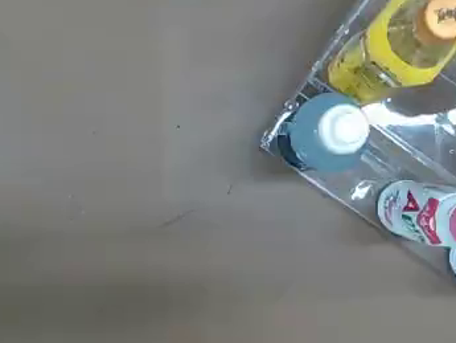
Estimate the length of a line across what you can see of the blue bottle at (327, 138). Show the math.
Actual size: about 7.0 cm
Endpoints: (298, 109), (354, 165)
Apparent size = sqrt((354 - 298)^2 + (165 - 109)^2) = 79 px
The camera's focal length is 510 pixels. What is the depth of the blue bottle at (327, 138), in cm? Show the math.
Depth = focal length * actual size / apparent size = 510 * 7.0 / 79 = 45.2 cm
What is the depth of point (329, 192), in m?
0.63
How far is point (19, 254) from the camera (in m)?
0.63
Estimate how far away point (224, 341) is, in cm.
64.5
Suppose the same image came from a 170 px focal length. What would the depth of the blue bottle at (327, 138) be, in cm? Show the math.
Depth = focal length * actual size / apparent size = 170 * 7.0 / 79 = 15.1 cm
